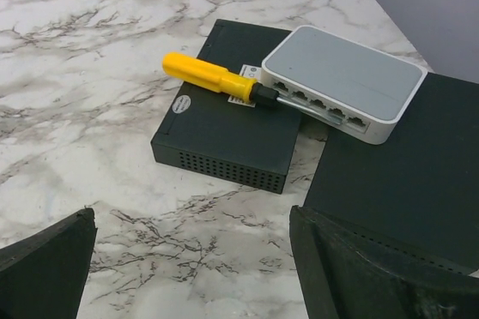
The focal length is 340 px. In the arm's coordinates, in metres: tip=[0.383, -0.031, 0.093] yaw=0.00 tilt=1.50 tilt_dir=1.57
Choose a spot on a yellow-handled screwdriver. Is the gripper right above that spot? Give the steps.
Yellow-handled screwdriver: at (209, 74)
Spot straight below the gripper: (204, 277)
Gap right in the image: about 0.007 m
Gap up in the image: about 0.141 m
Image right, in the arm's axes = (cos(yaw), sin(yaw)) = (cos(0.00), sin(0.00)) = (1.000, 0.000)
Image up, in the arm's axes = (-sin(yaw), cos(yaw)) = (0.000, 1.000)
Move = gap right * image right + gap up * image up = 0.007 * (1.000, 0.000) + 0.141 * (0.000, 1.000) = (0.007, 0.141) m
Goal = tip + move = (0.383, -0.031) + (0.007, 0.141) = (0.390, 0.110) m
Length of the move = sqrt(0.007^2 + 0.141^2) = 0.141 m
Lined up (within 0.02 m)? 0.141 >= 0.02, so no
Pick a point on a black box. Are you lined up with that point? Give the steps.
Black box: at (226, 128)
Spot straight below the gripper: (204, 277)
Gap right in the image: about 0.018 m
Gap up in the image: about 0.100 m
Image right, in the arm's axes = (cos(yaw), sin(yaw)) = (cos(0.00), sin(0.00)) = (1.000, 0.000)
Image up, in the arm's axes = (-sin(yaw), cos(yaw)) = (0.000, 1.000)
Move = gap right * image right + gap up * image up = 0.018 * (1.000, 0.000) + 0.100 * (0.000, 1.000) = (0.018, 0.100) m
Goal = tip + move = (0.383, -0.031) + (0.018, 0.100) = (0.401, 0.069) m
Length of the move = sqrt(0.018^2 + 0.100^2) = 0.102 m
Lined up (within 0.02 m)? 0.102 >= 0.02, so no
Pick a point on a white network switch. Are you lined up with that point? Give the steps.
White network switch: at (344, 81)
Spot straight below the gripper: (204, 277)
Gap right in the image: about 0.103 m
Gap up in the image: about 0.120 m
Image right, in the arm's axes = (cos(yaw), sin(yaw)) = (cos(0.00), sin(0.00)) = (1.000, 0.000)
Image up, in the arm's axes = (-sin(yaw), cos(yaw)) = (0.000, 1.000)
Move = gap right * image right + gap up * image up = 0.103 * (1.000, 0.000) + 0.120 * (0.000, 1.000) = (0.103, 0.120) m
Goal = tip + move = (0.383, -0.031) + (0.103, 0.120) = (0.486, 0.089) m
Length of the move = sqrt(0.103^2 + 0.120^2) = 0.158 m
Lined up (within 0.02 m)? 0.158 >= 0.02, so no
